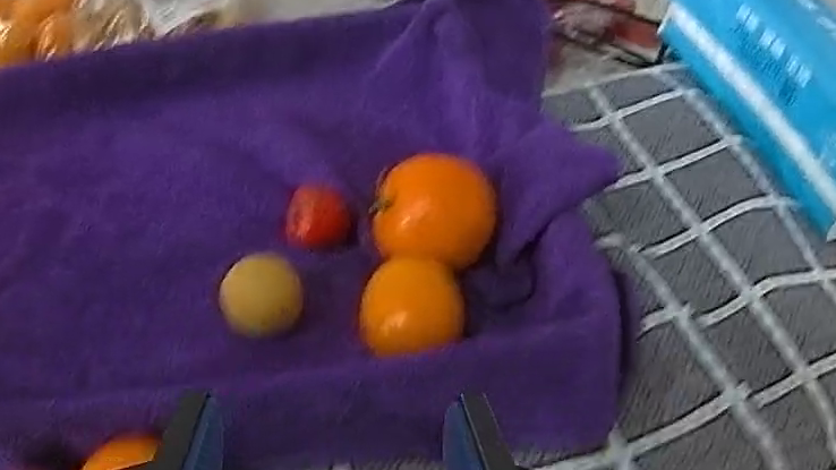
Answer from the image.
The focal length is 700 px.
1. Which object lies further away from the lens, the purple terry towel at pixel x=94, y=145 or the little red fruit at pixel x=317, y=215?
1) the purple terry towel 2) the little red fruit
1
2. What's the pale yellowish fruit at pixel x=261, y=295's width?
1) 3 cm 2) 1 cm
1
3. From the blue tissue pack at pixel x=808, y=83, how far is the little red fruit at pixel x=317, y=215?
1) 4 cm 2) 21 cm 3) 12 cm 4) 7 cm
2
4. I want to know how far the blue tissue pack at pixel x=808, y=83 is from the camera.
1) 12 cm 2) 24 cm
2
